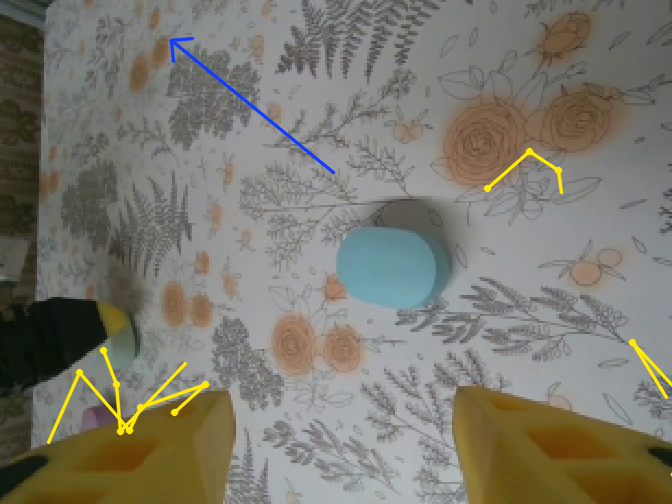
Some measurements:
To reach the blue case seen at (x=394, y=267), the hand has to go right.
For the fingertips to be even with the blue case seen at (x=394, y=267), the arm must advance 112 millimetres.
